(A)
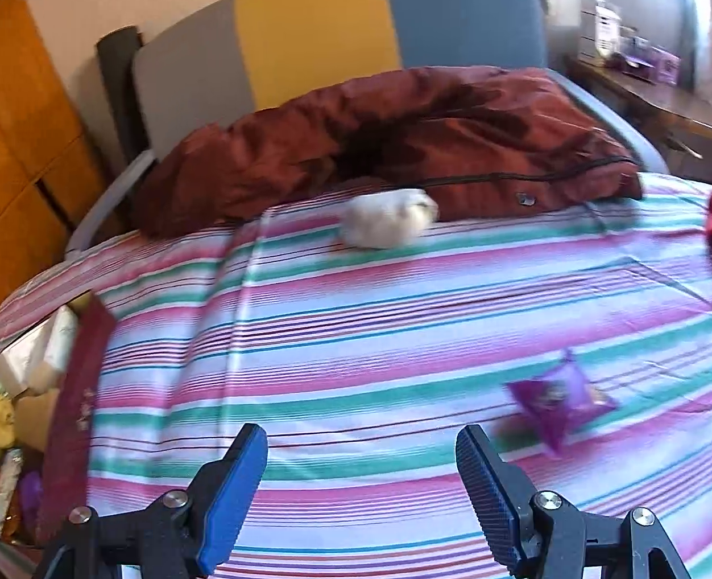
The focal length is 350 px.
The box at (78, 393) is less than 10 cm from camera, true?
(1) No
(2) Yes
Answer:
1
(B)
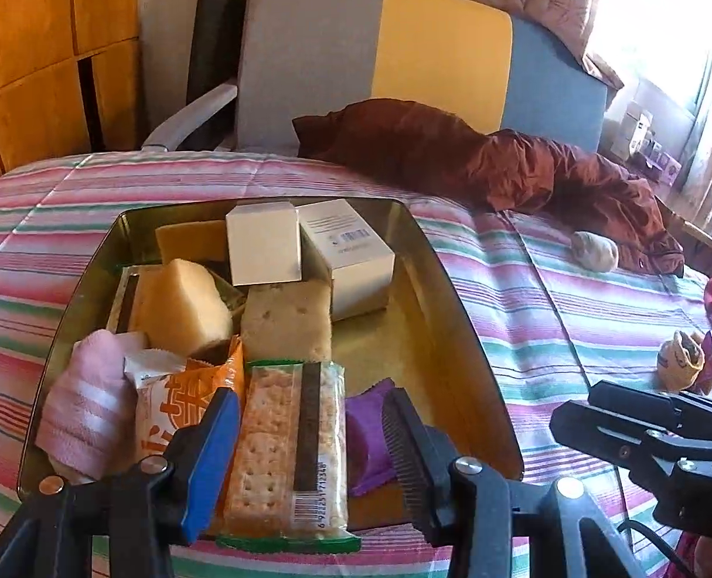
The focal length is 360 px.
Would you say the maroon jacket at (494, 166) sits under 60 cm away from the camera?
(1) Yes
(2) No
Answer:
1
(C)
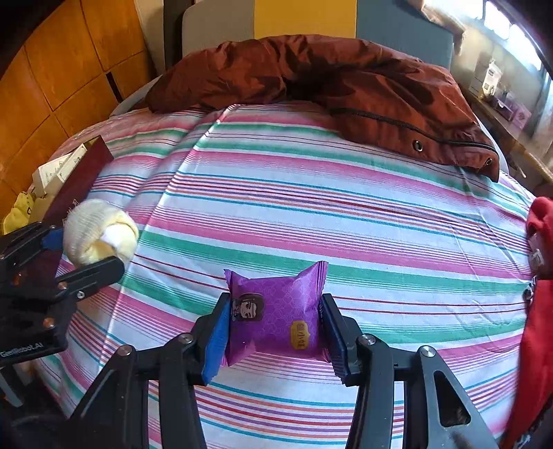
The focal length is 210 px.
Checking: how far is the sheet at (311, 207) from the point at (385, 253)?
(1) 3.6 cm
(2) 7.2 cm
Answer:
2
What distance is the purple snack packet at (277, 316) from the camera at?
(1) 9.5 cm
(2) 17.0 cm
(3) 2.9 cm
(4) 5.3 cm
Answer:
1
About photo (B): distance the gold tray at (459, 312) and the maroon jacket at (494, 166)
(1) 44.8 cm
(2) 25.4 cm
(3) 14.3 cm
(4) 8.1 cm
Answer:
2
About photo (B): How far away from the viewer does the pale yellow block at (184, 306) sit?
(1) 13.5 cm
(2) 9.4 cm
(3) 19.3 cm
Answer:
3
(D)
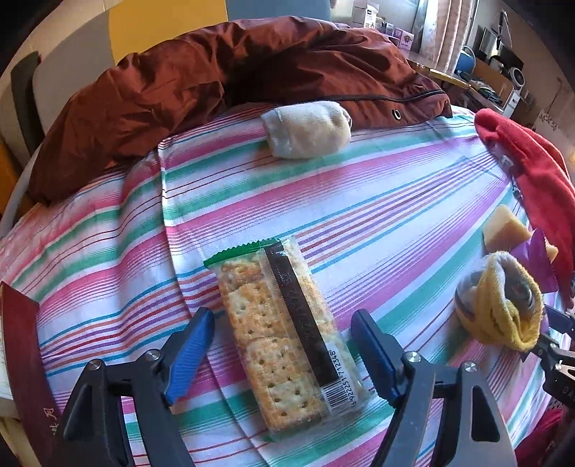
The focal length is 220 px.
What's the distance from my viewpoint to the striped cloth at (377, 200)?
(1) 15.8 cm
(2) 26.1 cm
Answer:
1
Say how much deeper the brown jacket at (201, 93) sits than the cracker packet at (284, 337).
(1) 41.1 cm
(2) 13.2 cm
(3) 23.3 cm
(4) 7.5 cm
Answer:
4
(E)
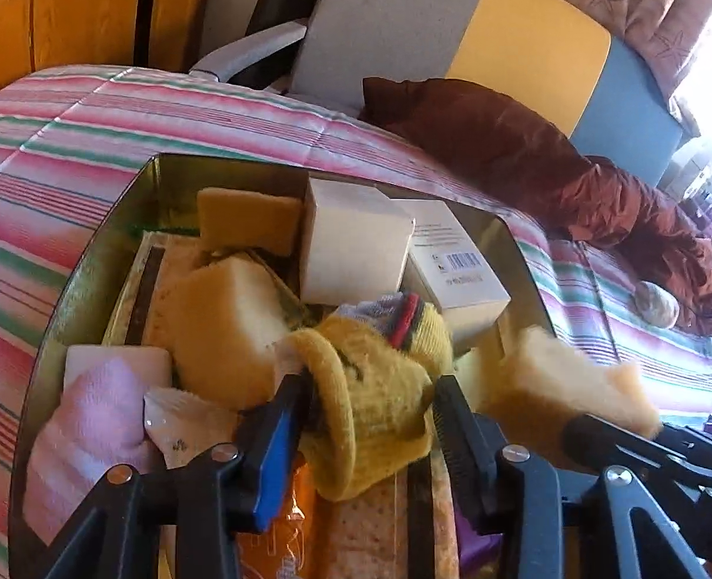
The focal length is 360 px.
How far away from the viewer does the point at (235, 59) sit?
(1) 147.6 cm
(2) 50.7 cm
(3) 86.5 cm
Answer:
2
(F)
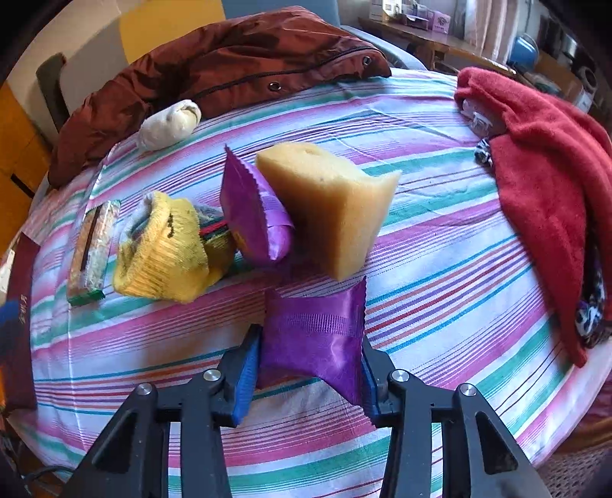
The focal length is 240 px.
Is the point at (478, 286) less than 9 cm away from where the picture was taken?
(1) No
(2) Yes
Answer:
1
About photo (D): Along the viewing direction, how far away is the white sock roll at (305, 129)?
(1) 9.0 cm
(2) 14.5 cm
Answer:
2
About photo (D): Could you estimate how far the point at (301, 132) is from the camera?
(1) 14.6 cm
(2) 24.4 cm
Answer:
1
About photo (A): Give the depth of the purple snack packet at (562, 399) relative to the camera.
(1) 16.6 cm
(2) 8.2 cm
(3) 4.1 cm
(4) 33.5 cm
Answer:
1
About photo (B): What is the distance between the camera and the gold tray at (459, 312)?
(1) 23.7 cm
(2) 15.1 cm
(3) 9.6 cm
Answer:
1
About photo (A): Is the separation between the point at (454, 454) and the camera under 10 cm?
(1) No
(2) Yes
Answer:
1
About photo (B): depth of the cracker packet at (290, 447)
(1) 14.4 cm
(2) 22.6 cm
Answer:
1
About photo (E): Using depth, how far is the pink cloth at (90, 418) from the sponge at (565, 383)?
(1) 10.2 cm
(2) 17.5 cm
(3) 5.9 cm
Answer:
2
